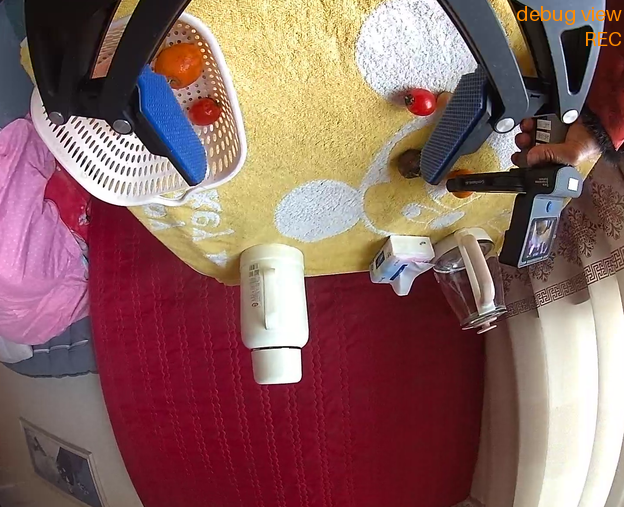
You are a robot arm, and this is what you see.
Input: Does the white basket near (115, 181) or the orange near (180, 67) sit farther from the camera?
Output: Out of the white basket near (115, 181) and the orange near (180, 67), the one further from the camera is the white basket.
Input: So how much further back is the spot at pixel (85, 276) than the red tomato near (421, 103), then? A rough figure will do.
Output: The front-to-back separation from the red tomato near (421, 103) back to the spot at pixel (85, 276) is 74 cm.
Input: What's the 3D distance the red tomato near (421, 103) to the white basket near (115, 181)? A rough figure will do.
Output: The vector from the red tomato near (421, 103) to the white basket near (115, 181) has a length of 30 cm.
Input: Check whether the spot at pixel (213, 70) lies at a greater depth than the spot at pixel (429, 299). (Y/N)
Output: N
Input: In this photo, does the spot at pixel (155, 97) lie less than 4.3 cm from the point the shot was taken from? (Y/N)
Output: N
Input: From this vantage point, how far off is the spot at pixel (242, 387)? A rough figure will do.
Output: From the viewpoint of this photo, the spot at pixel (242, 387) is 90 cm away.
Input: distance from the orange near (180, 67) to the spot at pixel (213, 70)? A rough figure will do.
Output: The actual distance between the orange near (180, 67) and the spot at pixel (213, 70) is close to 4 cm.
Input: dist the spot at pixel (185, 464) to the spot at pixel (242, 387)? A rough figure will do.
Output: Between the spot at pixel (185, 464) and the spot at pixel (242, 387), the distance is 52 cm.
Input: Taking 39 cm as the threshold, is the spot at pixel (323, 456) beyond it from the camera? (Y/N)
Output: Y
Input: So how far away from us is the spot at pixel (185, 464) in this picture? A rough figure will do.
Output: The spot at pixel (185, 464) has a depth from the camera of 80 cm.
